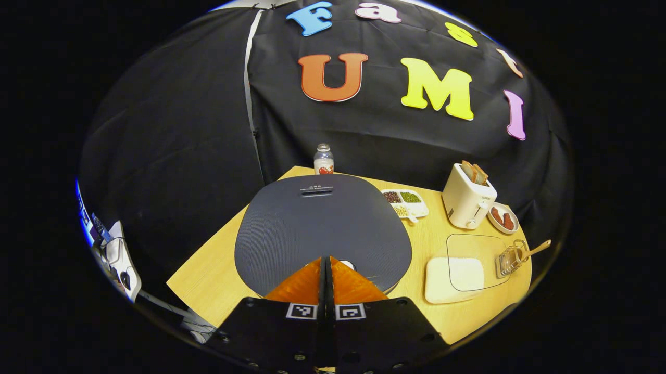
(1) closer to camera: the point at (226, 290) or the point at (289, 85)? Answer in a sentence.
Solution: Between the point at (226, 290) and the point at (289, 85), the one closer to the camera is the point at (226, 290).
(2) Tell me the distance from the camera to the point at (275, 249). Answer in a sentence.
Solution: The point at (275, 249) is at a depth of 15.1cm.
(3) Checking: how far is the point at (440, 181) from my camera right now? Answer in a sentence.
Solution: Relative to the camera, the point at (440, 181) sits at a depth of 65.6cm.
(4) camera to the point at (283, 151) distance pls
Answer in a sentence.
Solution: From the viewpoint of this photo, the point at (283, 151) is 80.2cm away.
